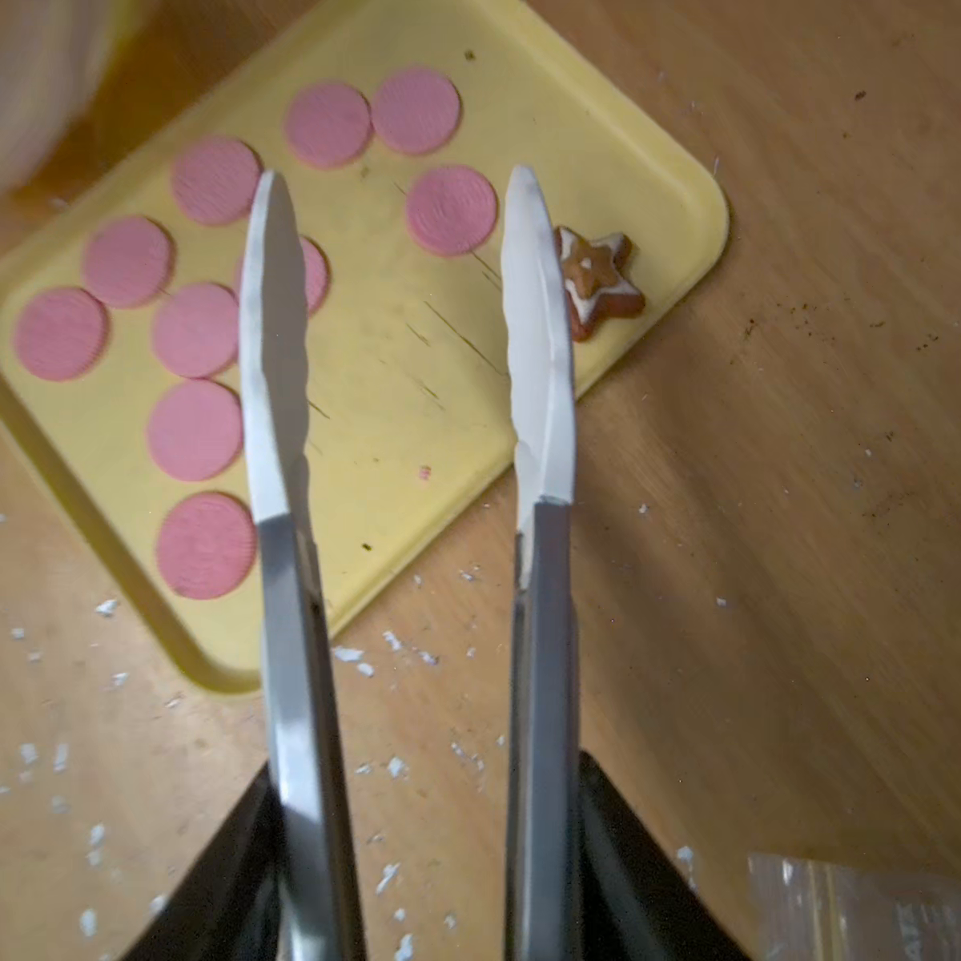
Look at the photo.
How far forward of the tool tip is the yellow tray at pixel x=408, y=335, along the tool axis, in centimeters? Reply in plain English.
The forward offset of the yellow tray at pixel x=408, y=335 from the gripper's fingertips along the gripper's axis is 18.5 cm.
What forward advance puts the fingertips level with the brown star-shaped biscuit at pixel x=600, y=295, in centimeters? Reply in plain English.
Along the tool axis, the brown star-shaped biscuit at pixel x=600, y=295 sits beyond the tool tip by 18.0 cm.
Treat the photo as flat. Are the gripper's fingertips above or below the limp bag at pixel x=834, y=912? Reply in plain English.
In the photo, the gripper's fingertips are above the limp bag at pixel x=834, y=912.
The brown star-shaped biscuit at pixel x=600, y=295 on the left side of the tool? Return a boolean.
false
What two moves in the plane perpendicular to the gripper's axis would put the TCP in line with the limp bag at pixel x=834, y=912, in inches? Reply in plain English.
Aligning the claw with the limp bag at pixel x=834, y=912 in the gripper's own frame takes 6.1 in right and 5.4 in down.
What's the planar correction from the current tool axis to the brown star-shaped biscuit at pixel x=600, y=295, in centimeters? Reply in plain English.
The in-plane displacement from the gripper axis to the brown star-shaped biscuit at pixel x=600, y=295 amounts to 7.8 cm right and 4.9 cm up.
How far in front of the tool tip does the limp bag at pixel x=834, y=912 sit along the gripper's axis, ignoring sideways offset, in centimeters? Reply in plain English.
The approach depth from the fingertips to the limp bag at pixel x=834, y=912 is about 4.9 cm.
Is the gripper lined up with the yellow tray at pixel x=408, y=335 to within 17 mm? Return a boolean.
false
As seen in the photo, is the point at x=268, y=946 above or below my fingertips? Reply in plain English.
The point at x=268, y=946 appears below the fingertips in the photo.
